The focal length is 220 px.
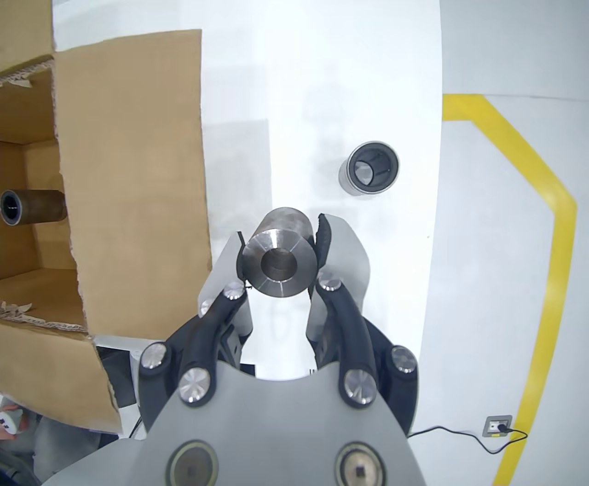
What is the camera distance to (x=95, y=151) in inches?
6.11

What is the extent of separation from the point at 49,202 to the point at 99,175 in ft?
0.880

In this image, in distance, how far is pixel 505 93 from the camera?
721 mm

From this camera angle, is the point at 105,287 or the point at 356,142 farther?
the point at 356,142

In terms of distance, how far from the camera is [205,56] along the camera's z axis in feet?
0.948

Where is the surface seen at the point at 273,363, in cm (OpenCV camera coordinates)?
(-2.0, 20.8, 34.4)

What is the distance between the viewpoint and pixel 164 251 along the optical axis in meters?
0.162

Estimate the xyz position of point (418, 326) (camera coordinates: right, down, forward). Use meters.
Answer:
(0.192, 0.132, 0.301)

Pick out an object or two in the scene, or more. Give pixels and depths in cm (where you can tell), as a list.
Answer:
- dark tube (30,207)
- steel cylinder (280,267): 11.1 cm

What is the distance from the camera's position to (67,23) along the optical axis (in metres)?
0.304

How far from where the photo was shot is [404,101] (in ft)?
0.851

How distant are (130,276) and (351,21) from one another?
14.59 inches

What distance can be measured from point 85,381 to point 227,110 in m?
0.349

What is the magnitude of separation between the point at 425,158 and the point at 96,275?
1.206ft

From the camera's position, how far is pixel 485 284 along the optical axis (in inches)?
32.12

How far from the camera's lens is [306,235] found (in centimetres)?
11.2

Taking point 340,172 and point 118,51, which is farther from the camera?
point 340,172

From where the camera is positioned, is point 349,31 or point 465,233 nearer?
point 349,31
